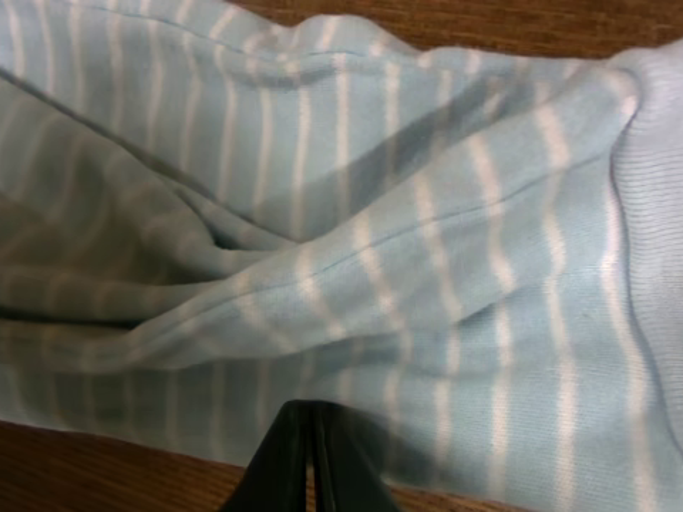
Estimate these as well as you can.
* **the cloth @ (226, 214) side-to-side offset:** left: 0.8in
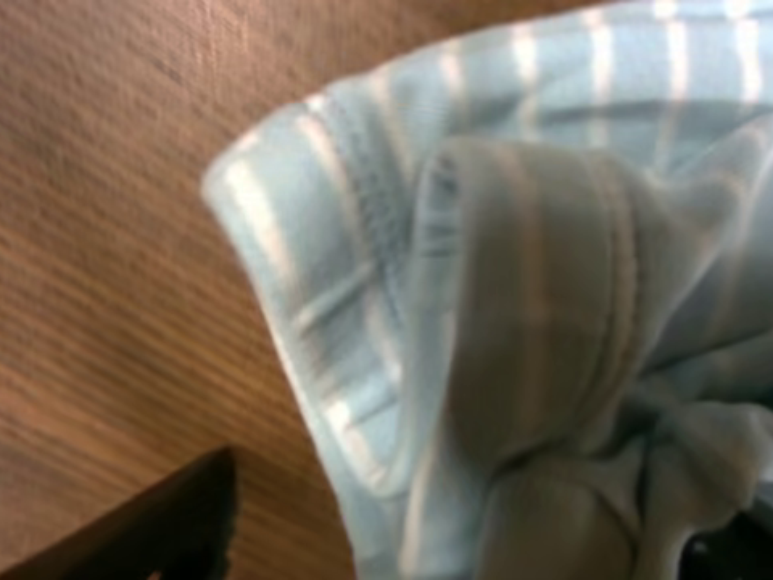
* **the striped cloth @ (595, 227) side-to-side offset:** right: 0.9in
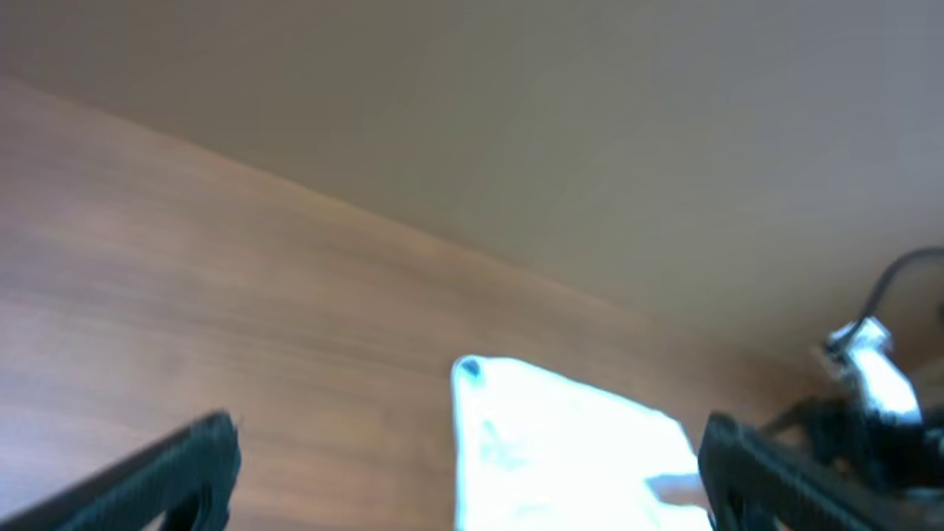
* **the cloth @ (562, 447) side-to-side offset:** right: 3.5in
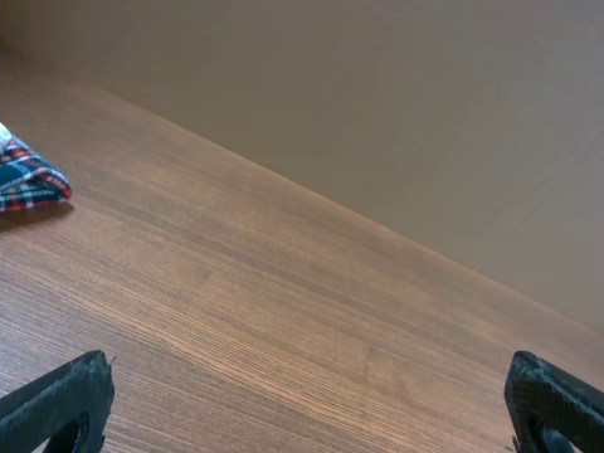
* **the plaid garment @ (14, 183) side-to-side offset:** left: 9.2in
